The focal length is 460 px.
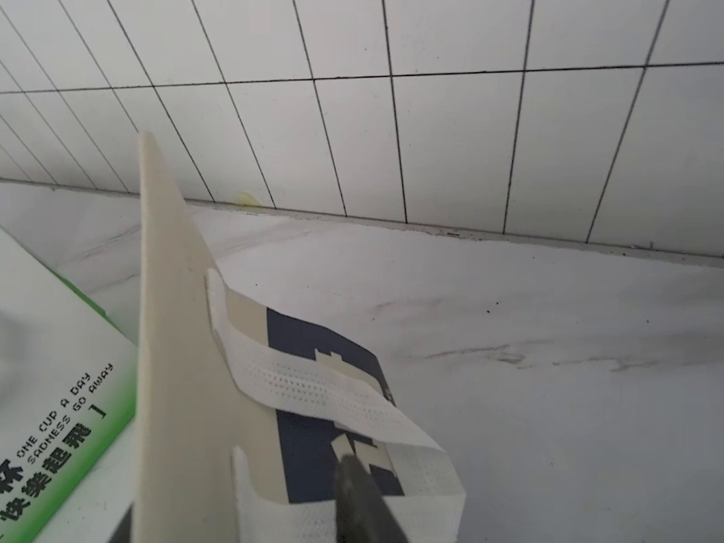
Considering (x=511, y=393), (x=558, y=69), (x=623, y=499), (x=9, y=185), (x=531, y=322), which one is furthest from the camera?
(x=9, y=185)

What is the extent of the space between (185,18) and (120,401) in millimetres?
280

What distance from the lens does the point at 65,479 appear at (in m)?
0.317

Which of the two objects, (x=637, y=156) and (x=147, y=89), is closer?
(x=637, y=156)

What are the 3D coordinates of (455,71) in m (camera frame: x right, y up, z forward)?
(0.055, 0.118, 0.297)

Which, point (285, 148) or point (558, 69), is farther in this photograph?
point (285, 148)

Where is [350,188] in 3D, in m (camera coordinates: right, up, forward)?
(-0.014, 0.070, 0.408)

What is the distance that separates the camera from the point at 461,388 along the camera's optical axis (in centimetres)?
34.4

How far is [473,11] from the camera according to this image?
26.4 cm

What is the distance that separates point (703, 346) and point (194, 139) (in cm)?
39.9

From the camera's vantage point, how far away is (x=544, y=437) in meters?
0.324

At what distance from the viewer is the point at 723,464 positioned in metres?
0.311

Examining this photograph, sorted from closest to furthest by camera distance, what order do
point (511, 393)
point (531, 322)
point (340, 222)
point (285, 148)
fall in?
point (511, 393) < point (531, 322) < point (285, 148) < point (340, 222)

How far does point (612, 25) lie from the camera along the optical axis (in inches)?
10.24

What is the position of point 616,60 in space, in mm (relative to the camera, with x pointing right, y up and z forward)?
(131, 107, 275)

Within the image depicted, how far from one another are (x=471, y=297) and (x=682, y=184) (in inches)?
5.48

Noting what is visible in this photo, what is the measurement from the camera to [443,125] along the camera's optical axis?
332 mm

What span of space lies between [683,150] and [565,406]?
157mm

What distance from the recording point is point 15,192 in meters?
0.539

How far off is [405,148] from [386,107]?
0.037m

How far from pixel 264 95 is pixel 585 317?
0.895ft

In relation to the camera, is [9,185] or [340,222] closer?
[340,222]

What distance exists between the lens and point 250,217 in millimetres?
449
